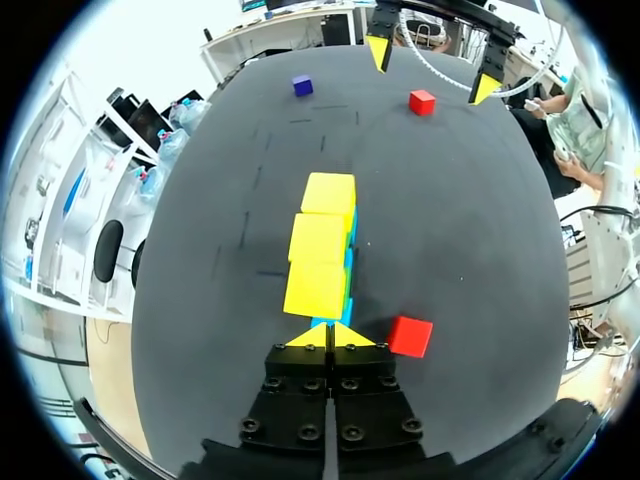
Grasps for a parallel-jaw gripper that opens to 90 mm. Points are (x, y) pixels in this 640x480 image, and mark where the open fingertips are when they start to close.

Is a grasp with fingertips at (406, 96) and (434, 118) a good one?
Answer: Yes

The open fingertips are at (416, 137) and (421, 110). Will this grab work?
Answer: No

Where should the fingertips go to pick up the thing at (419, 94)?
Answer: [[406, 97], [435, 117]]

